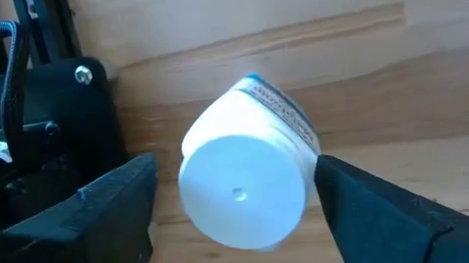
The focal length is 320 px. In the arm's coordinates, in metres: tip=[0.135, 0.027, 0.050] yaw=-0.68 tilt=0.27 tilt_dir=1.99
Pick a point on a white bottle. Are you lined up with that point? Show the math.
White bottle: at (249, 147)
Going straight down, the gripper lands at: (243, 170)
Gap right in the image: about 0.002 m
Gap up in the image: about 0.010 m
Image right, in the arm's axes = (cos(yaw), sin(yaw)) = (cos(-0.68), sin(-0.68)) = (0.778, -0.629)
Image up, in the arm's axes = (-sin(yaw), cos(yaw)) = (0.629, 0.778)
Move = gap right * image right + gap up * image up = 0.002 * (0.778, -0.629) + 0.010 * (0.629, 0.778) = (0.008, 0.007) m
New position = tip + move = (0.135, 0.027) + (0.008, 0.007) = (0.143, 0.034) m
Length of the move = sqrt(0.008^2 + 0.007^2) = 0.011 m
Lined up (within 0.02 m)? 0.011 < 0.02, so yes
